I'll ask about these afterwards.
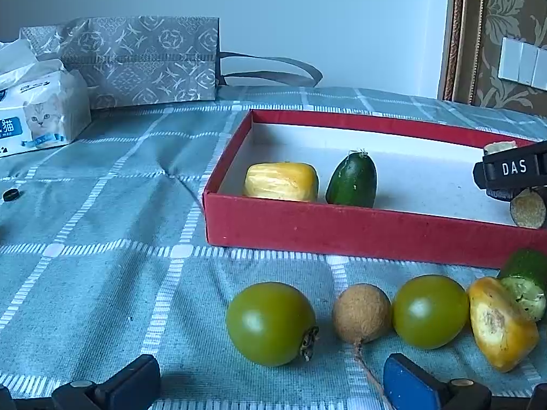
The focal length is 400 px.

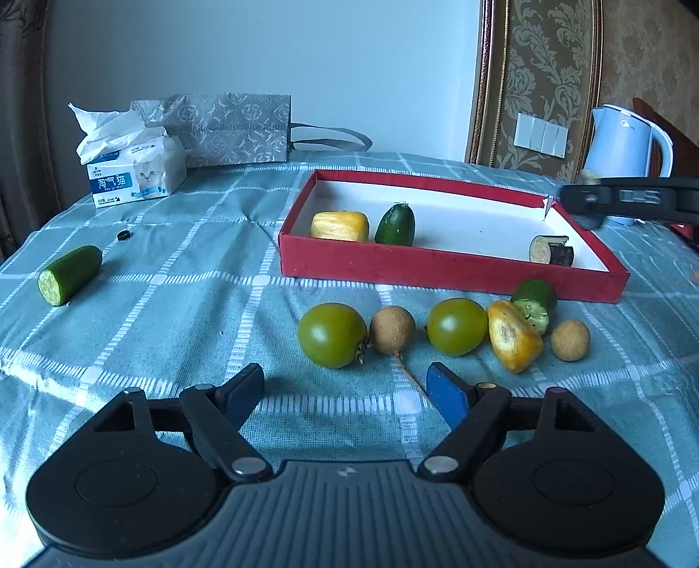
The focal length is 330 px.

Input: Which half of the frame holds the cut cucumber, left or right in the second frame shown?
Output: left
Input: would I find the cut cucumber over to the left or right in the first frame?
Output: right
